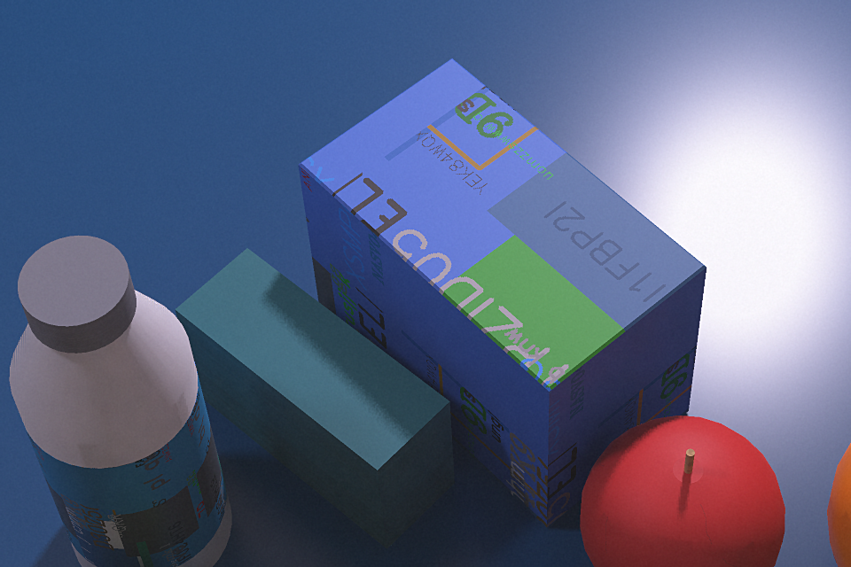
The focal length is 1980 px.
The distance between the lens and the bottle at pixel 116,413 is 55 cm.
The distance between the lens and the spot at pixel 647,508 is 58 cm.
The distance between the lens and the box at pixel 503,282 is 59 cm.
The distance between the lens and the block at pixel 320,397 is 61 cm.
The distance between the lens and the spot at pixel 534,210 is 61 cm.
